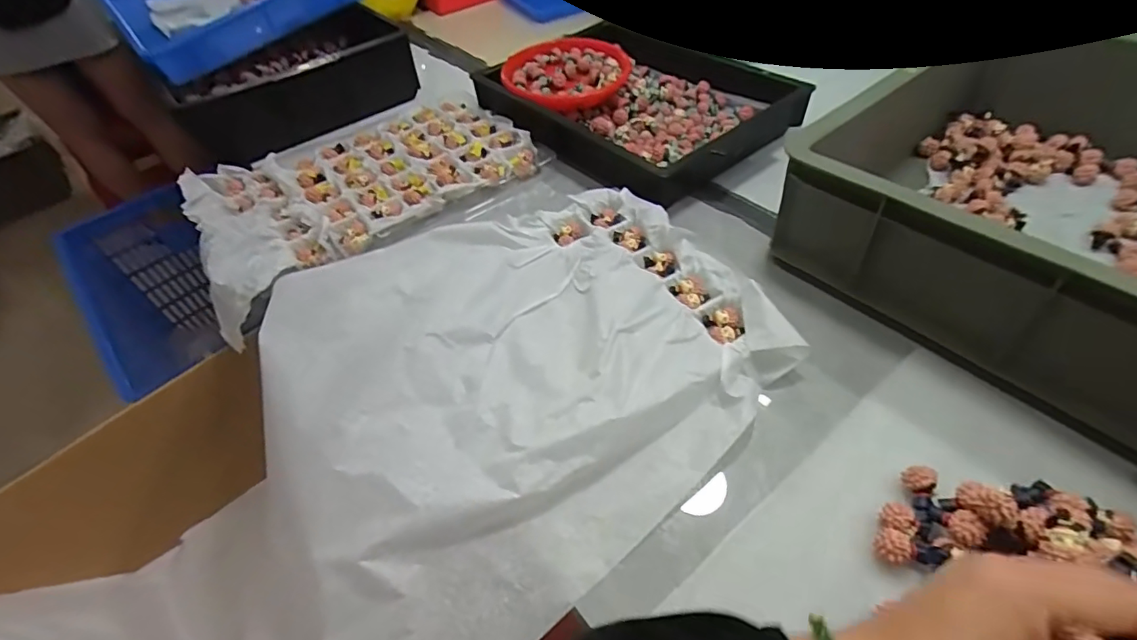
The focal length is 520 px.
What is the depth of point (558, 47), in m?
0.735
